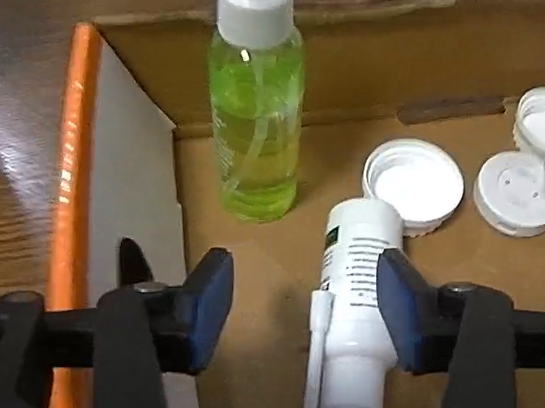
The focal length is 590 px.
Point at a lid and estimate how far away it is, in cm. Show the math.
Location: (411, 175)
Edges: (377, 148), (449, 215)
Size in pixels = √((449 - 377)² + (215 - 148)²) = 98 px
True size ≈ 4.1 cm
Depth = focal length · true size / size in pixels = 590 · 4.1 / 98 = 24.7 cm
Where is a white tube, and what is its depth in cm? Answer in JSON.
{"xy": [358, 348], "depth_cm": 16.2}
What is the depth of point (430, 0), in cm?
23.7
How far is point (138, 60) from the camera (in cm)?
22.5
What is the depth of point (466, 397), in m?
0.066
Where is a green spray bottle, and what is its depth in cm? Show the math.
Location: (259, 48)
Edges: (208, 58), (303, 58)
Size in pixels = 303 - 208 = 95 px
True size ≈ 3.0 cm
Depth = focal length · true size / size in pixels = 590 · 3.0 / 95 = 18.6 cm
